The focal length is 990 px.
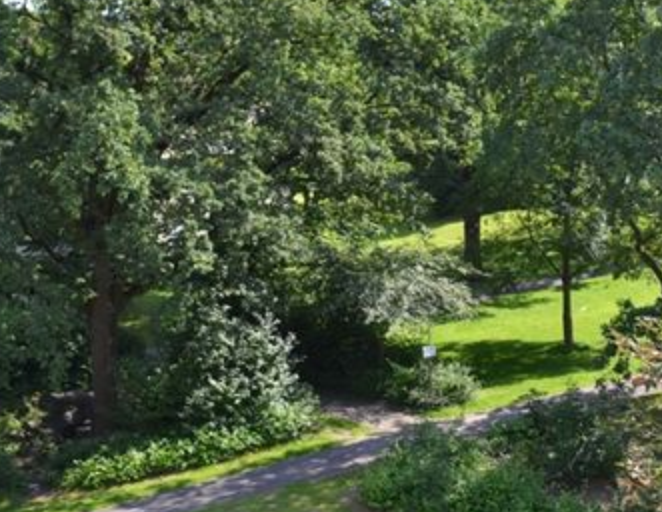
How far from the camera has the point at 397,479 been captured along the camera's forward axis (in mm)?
17165

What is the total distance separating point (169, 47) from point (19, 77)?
10.4 ft

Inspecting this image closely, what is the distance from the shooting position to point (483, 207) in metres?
34.0

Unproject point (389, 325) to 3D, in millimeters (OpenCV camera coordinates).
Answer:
(1485, 1763, 25172)

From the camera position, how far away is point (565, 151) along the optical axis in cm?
1913

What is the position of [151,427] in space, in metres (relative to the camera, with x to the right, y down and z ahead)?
(-4.09, 3.90, 22.65)

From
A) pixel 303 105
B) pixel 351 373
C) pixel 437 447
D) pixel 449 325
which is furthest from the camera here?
pixel 449 325

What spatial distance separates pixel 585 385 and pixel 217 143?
11.4 meters

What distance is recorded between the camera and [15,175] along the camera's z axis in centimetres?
2023

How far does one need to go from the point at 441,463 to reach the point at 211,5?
33.9ft

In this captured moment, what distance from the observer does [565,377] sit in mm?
25830

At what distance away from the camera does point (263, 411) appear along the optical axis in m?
22.1

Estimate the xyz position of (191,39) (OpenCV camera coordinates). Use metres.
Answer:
(-2.89, -4.48, 20.56)

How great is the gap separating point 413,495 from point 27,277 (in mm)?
9205

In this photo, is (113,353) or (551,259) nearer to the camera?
(113,353)

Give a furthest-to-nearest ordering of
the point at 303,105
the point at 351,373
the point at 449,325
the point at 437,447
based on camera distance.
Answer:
1. the point at 449,325
2. the point at 351,373
3. the point at 303,105
4. the point at 437,447

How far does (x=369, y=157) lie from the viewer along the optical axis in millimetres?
23982

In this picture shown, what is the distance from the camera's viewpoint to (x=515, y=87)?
19.1m

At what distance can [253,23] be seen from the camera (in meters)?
20.2

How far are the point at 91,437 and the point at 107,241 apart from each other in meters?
4.87

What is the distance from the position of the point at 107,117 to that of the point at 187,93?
380 centimetres

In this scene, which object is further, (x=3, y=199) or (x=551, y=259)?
(x=551, y=259)

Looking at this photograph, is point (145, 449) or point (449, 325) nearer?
point (145, 449)
